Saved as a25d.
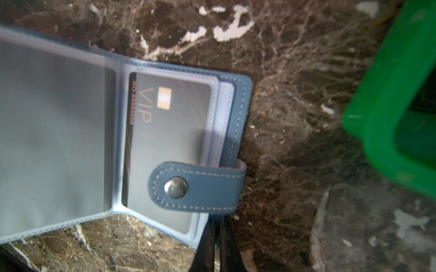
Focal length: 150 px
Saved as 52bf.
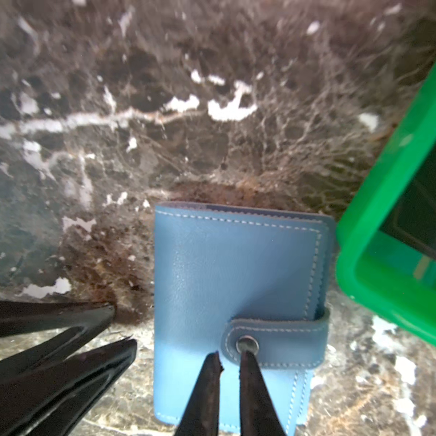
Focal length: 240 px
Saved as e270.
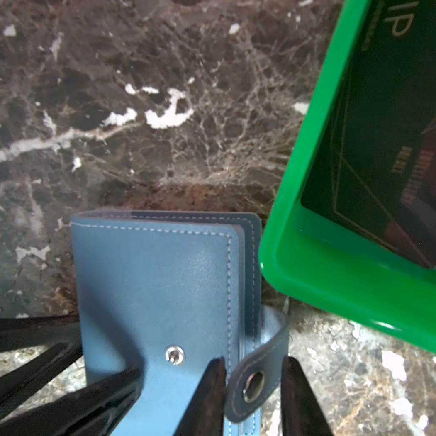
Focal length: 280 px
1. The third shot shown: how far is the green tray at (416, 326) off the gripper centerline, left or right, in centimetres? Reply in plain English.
Approximately 5.0cm to the right.
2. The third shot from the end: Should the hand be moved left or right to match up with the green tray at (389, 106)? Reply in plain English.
Right.
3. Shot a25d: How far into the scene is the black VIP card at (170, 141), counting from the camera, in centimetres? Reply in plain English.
Estimated at 8.9cm.
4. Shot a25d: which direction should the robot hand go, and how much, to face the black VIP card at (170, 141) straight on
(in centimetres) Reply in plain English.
Move 2.6cm to the left and 4.7cm up.
